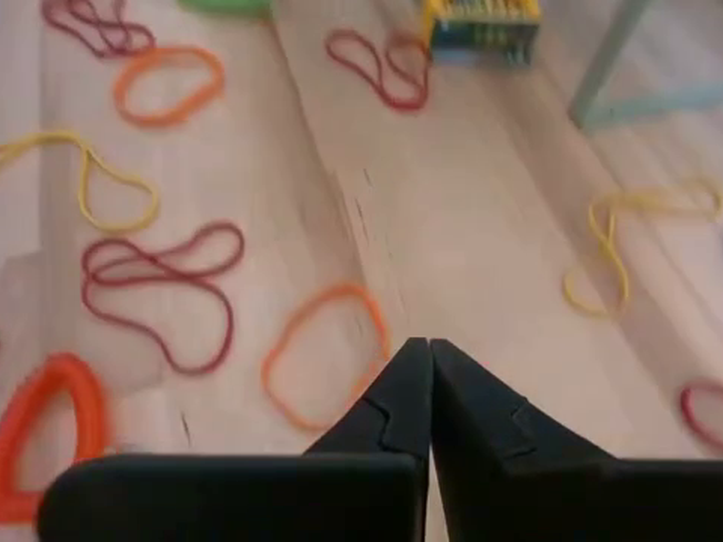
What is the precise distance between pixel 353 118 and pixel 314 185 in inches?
2.19

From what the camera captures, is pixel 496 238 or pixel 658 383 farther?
pixel 496 238

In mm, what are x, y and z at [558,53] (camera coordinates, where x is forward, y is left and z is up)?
(333, -137, 152)

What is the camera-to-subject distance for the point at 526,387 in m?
0.210

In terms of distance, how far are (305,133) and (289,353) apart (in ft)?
0.428

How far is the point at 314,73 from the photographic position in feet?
0.996

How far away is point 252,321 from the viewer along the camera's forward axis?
8.59 inches

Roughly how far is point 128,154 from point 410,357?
8.95 inches

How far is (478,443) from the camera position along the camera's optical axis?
0.064m

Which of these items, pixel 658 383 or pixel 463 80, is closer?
pixel 658 383

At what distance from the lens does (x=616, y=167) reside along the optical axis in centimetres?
28.0

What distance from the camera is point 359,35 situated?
32.5 cm

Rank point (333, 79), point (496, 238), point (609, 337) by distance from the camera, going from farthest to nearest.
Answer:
point (333, 79)
point (496, 238)
point (609, 337)

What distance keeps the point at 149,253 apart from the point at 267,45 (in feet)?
0.532

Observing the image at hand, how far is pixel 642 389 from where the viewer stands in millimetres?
212

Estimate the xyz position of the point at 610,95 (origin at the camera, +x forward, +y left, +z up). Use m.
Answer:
(0.313, -0.165, 0.116)

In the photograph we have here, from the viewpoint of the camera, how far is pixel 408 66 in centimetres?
31.2
